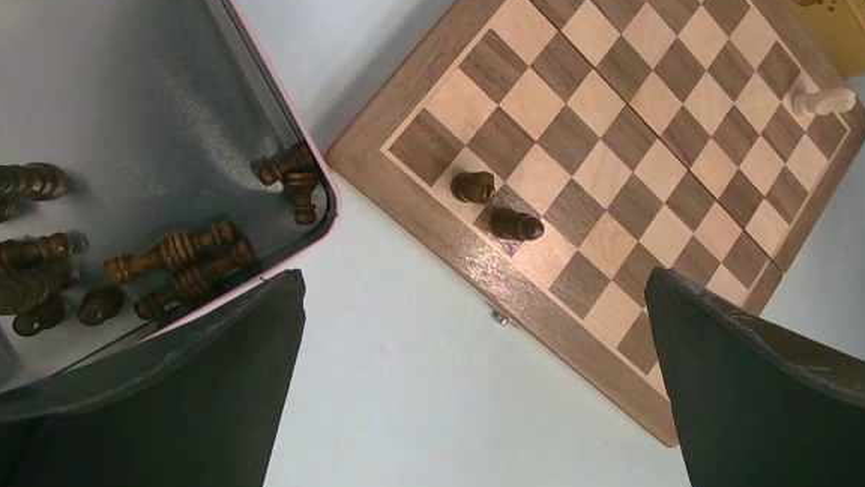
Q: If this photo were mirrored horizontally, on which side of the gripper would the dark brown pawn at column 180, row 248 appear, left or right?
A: right
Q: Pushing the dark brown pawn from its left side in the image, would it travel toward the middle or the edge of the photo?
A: the middle
